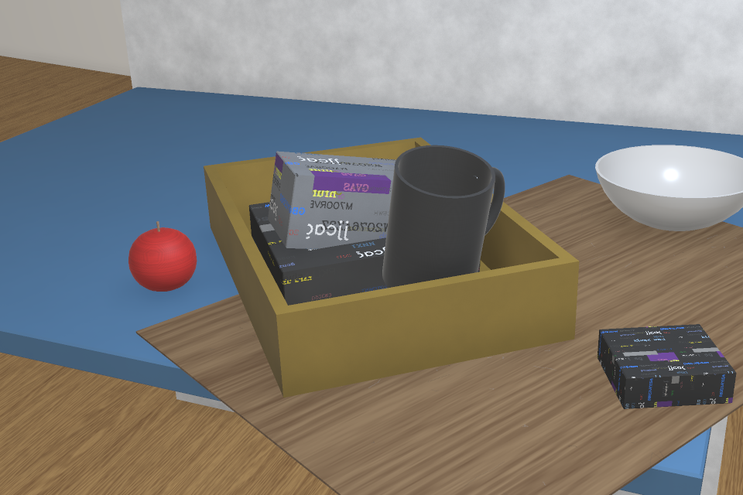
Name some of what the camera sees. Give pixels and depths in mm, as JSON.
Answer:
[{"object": "bowl", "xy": [673, 180], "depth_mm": 1108}, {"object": "mug", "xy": [439, 221], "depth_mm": 747}]

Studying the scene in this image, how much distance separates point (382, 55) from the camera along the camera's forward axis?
150.4cm

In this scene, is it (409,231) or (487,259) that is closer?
(409,231)

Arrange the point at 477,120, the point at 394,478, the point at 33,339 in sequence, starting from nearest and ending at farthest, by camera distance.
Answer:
the point at 394,478
the point at 33,339
the point at 477,120

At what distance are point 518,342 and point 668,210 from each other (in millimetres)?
279

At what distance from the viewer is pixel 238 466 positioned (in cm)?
177.8

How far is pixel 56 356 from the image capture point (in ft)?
2.83

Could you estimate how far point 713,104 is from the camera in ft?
4.37

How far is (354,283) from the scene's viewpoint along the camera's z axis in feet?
2.81

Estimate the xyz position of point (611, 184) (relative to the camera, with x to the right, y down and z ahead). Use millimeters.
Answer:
(257, -68, 1008)

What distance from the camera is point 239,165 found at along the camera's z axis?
1.05 meters

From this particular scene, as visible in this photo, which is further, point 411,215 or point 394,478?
point 411,215

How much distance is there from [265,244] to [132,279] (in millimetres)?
163

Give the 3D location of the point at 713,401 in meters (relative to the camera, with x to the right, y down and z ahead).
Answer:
(0.262, 0.118, 0.718)

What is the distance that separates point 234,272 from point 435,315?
0.820 feet

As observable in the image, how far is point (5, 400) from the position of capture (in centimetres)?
202.1

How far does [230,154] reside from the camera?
1336 mm

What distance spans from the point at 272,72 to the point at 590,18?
1.786ft
